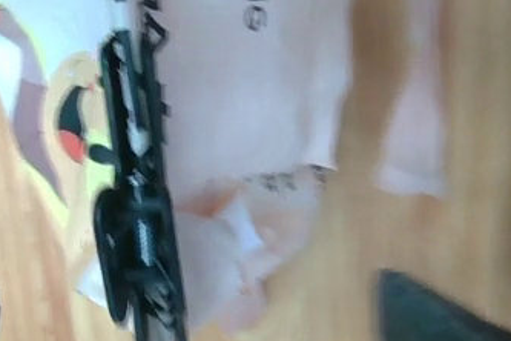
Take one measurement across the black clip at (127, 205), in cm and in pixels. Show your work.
Physical span ≈ 2.1 cm
Opposite edges: (93, 209), (171, 201)
Span in pixels = √((171 - 93)² + (209 - 201)²) = 78 px
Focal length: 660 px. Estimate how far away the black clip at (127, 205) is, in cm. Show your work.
Distance from the camera = focal length × physical span / span in pixels = 660 × 2.1 / 78 = 17.8 cm
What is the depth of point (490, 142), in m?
0.321
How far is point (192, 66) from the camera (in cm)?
19.3
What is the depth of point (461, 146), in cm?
32.3
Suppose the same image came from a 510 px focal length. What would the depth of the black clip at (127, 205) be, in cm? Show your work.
Distance from the camera = focal length × physical span / span in pixels = 510 × 2.1 / 78 = 13.7 cm
